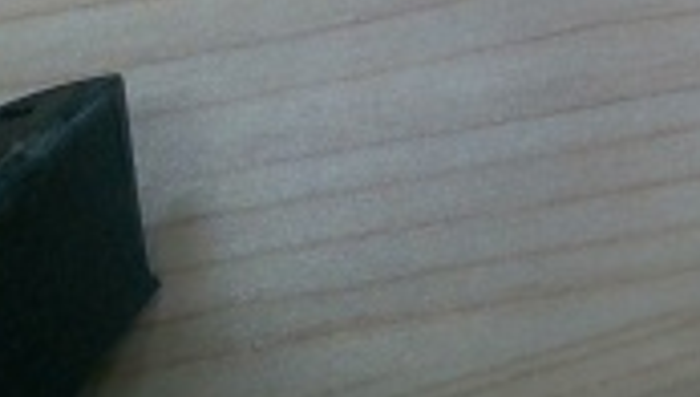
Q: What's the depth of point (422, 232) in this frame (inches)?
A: Roughly 4.0 inches from the viewpoint.
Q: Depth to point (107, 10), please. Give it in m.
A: About 0.115 metres from the camera.
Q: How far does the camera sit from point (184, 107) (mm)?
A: Maybe 110 millimetres.
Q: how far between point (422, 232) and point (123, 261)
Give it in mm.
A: Straight line: 33 millimetres.
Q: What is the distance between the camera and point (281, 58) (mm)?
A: About 110 millimetres from the camera.
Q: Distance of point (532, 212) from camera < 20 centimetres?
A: Yes.
